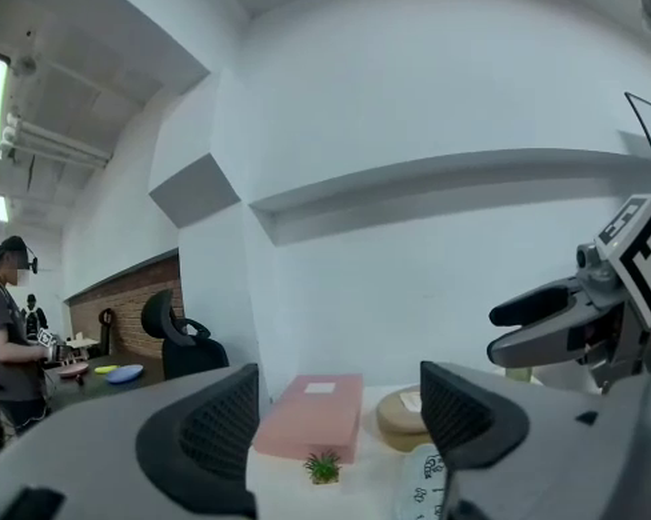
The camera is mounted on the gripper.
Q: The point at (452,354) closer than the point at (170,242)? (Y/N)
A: Y
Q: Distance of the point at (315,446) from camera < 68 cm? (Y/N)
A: Y
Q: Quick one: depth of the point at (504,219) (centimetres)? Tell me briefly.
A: 56.7 cm or so.
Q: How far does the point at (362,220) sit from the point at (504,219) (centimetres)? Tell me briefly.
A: 54.1 cm or so.
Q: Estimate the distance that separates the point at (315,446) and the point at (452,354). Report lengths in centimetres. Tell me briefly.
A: ~56.0 cm
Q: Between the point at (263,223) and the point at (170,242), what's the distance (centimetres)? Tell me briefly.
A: About 59.9 cm apart.
